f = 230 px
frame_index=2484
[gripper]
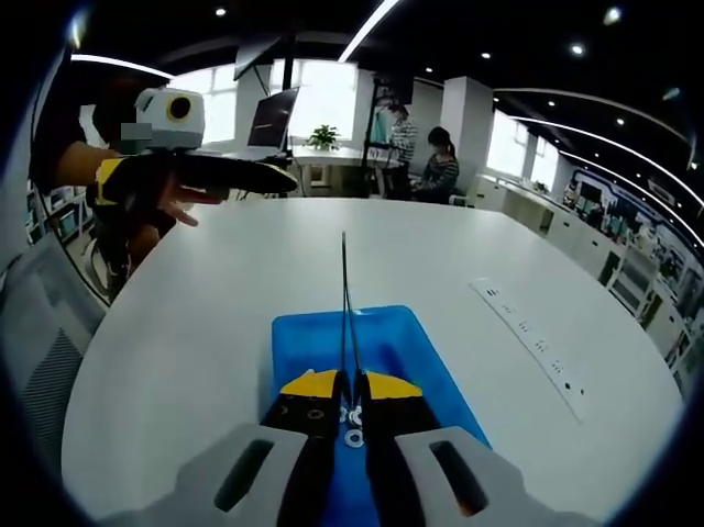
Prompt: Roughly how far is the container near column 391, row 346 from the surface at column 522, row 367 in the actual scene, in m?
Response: roughly 0.17 m

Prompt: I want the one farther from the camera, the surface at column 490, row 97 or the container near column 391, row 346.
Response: the surface at column 490, row 97

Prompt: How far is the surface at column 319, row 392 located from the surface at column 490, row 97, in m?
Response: roughly 4.73 m

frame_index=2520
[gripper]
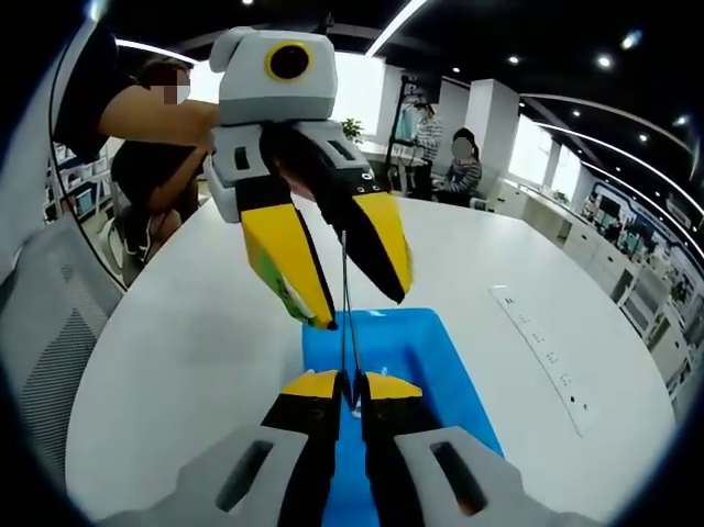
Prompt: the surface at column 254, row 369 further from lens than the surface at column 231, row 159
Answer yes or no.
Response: yes

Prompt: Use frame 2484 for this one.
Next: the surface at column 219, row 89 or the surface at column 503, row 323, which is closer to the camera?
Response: the surface at column 503, row 323

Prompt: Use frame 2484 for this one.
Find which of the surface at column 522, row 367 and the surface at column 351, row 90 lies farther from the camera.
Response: the surface at column 351, row 90

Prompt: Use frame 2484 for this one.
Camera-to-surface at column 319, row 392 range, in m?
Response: roughly 0.09 m

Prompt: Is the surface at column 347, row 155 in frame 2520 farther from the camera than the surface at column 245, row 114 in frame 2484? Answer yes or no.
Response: no

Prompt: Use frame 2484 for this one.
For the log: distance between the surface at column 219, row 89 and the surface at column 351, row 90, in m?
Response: roughly 2.46 m

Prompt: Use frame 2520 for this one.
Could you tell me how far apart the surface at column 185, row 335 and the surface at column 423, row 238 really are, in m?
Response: roughly 0.44 m

